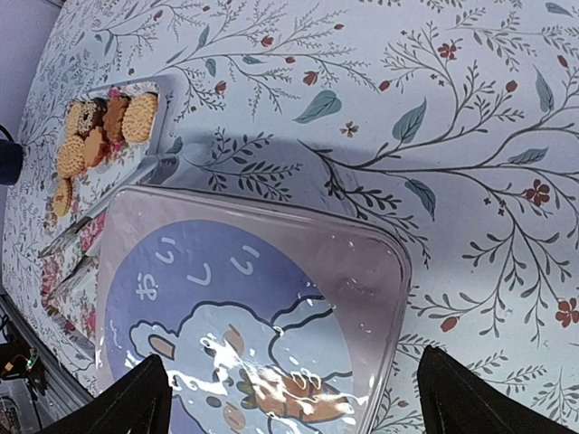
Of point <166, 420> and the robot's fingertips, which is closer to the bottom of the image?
Point <166, 420>.

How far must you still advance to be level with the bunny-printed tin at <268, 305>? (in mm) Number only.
43

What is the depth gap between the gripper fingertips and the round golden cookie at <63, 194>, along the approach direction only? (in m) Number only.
0.230

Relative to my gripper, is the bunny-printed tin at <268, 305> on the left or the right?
left

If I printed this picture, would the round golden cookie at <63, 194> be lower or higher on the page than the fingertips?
Higher.

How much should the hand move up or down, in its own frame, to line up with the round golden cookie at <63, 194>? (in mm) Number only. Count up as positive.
-22

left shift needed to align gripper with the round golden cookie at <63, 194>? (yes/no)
Yes.

